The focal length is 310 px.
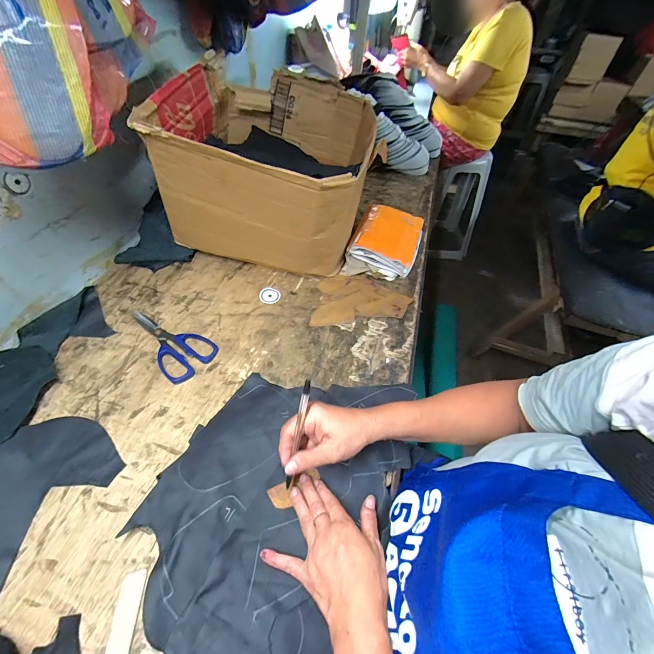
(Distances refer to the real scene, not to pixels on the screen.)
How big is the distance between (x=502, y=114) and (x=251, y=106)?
125.5cm

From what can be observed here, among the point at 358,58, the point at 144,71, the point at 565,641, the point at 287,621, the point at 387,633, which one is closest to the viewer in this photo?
the point at 565,641

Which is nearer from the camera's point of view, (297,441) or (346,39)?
(297,441)

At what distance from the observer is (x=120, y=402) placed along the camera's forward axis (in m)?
0.45

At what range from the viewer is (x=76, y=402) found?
44.2 centimetres

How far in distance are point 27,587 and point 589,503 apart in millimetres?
511

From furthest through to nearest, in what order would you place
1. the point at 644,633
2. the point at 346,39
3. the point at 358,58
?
the point at 346,39 > the point at 358,58 > the point at 644,633

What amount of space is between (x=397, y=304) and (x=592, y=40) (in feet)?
8.29

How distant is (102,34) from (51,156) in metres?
0.19

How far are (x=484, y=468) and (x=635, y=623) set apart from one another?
0.391 ft

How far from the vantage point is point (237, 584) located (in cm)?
31.2

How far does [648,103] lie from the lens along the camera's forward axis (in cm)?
167.9

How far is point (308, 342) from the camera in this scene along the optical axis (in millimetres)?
537

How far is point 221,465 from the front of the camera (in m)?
0.38

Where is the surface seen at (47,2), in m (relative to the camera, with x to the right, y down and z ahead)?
(-0.280, -0.324, 0.306)

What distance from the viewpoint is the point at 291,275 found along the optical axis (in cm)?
63.7

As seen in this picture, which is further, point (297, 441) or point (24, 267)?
point (24, 267)

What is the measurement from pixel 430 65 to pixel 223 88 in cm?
107.2

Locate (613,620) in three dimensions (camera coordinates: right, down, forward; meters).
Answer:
(0.140, 0.144, 0.150)

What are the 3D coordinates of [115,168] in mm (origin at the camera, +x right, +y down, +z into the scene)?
(-416, -311, 602)

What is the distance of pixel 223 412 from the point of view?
44.0 cm

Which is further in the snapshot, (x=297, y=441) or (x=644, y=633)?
(x=297, y=441)

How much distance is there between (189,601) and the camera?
0.30 meters
